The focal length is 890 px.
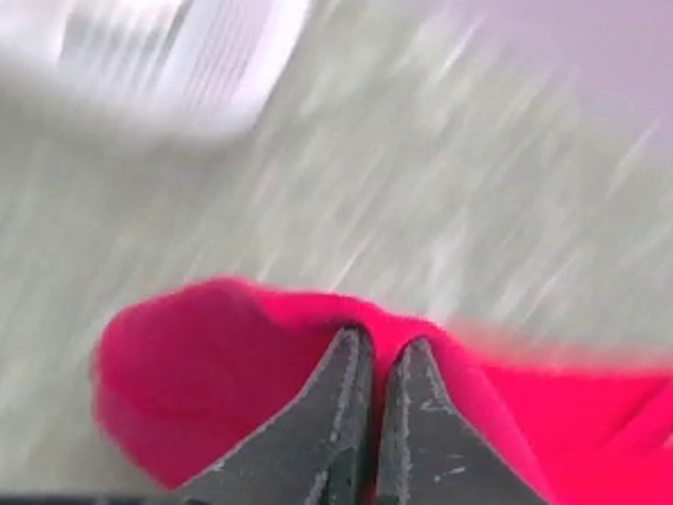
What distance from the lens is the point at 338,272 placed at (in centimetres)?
56.8

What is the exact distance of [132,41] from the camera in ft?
1.81

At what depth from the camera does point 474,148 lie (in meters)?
0.66

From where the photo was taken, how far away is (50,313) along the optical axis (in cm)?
48.4

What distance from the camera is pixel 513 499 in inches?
3.09

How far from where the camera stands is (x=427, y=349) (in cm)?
13.2

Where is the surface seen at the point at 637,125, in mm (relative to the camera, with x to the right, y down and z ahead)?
(256, -108, 731)

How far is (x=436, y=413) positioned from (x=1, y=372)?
0.40m

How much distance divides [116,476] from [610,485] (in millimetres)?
328

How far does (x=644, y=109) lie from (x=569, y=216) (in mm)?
122

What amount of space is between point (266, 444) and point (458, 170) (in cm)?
55.9

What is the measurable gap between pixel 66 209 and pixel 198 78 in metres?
0.11

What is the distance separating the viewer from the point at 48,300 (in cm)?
48.5

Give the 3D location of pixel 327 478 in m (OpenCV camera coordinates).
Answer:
(-0.001, 0.022, 0.085)

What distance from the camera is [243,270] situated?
1.775ft

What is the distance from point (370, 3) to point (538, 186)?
18.7 centimetres

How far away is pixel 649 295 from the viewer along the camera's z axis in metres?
0.68

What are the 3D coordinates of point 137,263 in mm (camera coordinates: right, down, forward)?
(-111, 6, 513)
